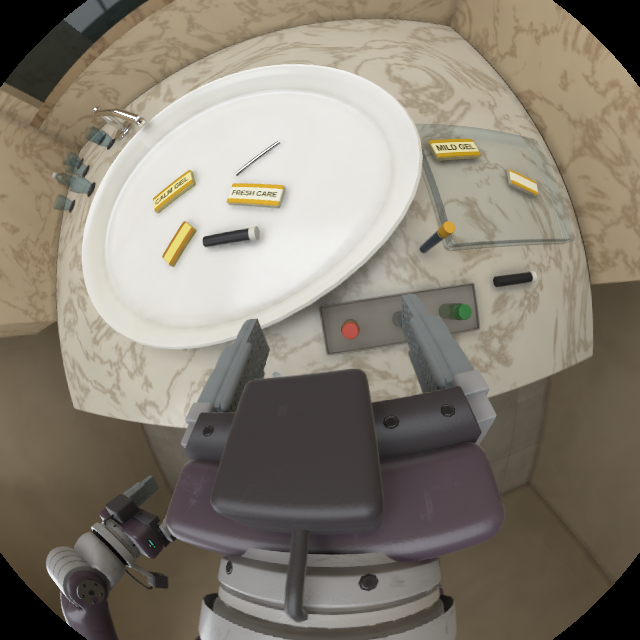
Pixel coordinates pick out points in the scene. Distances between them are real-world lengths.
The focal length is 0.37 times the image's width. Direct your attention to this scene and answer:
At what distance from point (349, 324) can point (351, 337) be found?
1.9 centimetres

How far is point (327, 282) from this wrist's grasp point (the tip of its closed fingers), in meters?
0.201

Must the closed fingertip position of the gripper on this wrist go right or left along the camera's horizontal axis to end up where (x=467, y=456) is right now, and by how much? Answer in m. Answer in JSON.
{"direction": "right", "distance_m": 0.030}

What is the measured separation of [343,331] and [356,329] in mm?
19

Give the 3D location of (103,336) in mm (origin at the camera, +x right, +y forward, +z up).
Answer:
(-676, 526, -52)

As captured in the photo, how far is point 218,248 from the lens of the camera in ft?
1.457

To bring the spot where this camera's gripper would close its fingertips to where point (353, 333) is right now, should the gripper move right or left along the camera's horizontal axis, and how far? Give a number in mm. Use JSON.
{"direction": "right", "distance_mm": 40}

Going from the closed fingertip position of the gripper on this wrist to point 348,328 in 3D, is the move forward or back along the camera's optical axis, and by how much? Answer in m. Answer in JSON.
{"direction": "forward", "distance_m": 0.180}

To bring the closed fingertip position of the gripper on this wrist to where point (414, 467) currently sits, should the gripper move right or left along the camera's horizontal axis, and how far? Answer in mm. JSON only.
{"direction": "right", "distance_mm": 16}

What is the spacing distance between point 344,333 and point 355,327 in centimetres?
1.8

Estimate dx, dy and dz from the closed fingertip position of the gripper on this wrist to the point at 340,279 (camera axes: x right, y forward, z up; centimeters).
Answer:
(2.2, 17.9, 6.1)

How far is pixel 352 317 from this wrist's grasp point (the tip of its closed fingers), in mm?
269

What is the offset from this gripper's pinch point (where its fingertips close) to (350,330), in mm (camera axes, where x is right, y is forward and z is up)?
(36, 180, -12)

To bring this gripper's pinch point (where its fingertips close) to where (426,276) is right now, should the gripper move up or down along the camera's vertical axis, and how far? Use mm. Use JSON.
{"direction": "up", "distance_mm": 83}

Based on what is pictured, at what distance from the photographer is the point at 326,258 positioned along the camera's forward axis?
1.364 feet

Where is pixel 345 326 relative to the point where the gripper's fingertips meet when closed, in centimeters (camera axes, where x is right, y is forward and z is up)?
(2.9, 18.0, -0.6)

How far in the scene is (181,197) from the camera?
0.454 metres

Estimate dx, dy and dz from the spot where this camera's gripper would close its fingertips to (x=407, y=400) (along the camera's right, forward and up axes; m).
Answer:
(0.020, -0.090, -0.022)

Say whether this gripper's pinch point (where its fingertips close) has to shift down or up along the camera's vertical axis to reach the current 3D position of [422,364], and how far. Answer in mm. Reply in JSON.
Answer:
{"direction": "down", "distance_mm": 20}

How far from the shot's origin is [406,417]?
0.063 metres
